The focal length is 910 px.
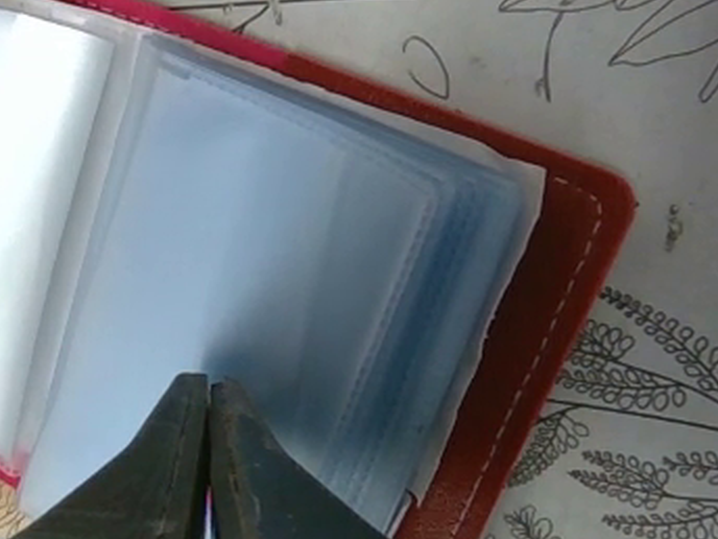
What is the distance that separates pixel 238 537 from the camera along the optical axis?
3.20 inches

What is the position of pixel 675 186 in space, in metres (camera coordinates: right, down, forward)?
(0.042, -0.011, 0.130)

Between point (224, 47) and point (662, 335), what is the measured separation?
8.2cm

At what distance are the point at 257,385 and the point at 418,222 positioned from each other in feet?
0.125

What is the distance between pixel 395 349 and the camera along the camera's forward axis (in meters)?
0.136

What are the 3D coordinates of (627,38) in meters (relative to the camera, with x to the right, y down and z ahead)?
(0.035, -0.031, 0.130)

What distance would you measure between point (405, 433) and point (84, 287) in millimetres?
62

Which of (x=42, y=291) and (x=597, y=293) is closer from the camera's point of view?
(x=597, y=293)

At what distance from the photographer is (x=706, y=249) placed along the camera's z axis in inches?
5.09

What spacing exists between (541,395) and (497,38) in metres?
0.053

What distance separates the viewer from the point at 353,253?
0.135m

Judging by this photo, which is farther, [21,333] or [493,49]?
[21,333]

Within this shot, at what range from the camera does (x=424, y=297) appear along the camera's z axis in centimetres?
13.3

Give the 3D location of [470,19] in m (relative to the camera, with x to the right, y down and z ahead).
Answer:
(0.016, -0.036, 0.137)

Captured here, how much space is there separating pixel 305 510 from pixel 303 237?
0.186 ft

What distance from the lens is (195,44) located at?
0.492 feet

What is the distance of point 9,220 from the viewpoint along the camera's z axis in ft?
0.521

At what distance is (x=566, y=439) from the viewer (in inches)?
5.52

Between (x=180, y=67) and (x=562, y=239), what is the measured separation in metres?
0.063

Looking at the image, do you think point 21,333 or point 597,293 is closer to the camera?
point 597,293

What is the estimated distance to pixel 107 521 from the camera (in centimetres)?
8.2
